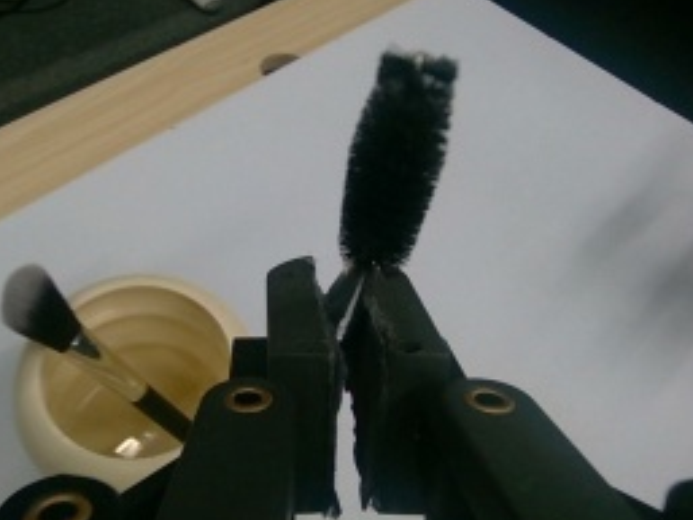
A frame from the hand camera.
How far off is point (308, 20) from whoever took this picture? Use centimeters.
60.1 centimeters
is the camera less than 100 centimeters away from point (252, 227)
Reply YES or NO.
YES
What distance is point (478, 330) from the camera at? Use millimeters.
407 millimeters
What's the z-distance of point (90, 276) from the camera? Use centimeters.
35.9 centimeters
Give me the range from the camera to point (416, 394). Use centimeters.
8.2 centimeters
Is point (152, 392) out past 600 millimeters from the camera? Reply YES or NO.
NO
